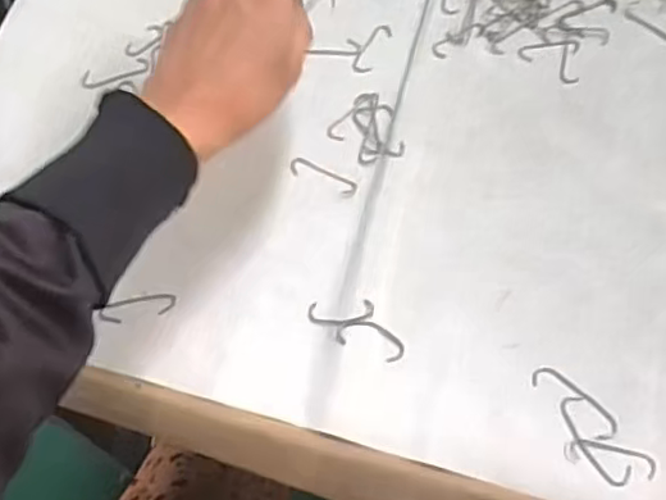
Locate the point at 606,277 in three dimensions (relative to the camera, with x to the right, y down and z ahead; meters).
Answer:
(0.155, 0.016, 0.445)

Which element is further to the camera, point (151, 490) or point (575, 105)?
point (151, 490)

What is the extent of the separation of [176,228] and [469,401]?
0.611ft

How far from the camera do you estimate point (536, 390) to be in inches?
16.42

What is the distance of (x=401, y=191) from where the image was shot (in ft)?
1.486

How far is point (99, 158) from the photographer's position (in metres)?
0.334

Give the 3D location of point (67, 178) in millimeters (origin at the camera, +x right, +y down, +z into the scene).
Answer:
(-115, -31, 328)

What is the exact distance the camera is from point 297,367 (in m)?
0.409

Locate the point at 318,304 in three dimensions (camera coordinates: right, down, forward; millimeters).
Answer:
(-8, 30, 423)

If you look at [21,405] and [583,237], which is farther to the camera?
[583,237]

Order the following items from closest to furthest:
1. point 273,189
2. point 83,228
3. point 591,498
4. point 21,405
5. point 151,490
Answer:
point 21,405 → point 83,228 → point 591,498 → point 273,189 → point 151,490

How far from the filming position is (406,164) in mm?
460

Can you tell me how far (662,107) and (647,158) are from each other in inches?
1.62

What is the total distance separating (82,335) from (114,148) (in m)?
0.084

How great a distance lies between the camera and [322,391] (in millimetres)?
405

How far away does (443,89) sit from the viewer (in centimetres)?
48.5

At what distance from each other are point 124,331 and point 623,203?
0.976ft

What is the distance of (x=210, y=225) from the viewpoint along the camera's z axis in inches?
17.13

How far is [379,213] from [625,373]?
0.160 metres

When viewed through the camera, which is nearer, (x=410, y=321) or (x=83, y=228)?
(x=83, y=228)

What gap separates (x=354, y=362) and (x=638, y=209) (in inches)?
7.66

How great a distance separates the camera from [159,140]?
1.140ft

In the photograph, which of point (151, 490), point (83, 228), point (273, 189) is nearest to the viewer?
point (83, 228)
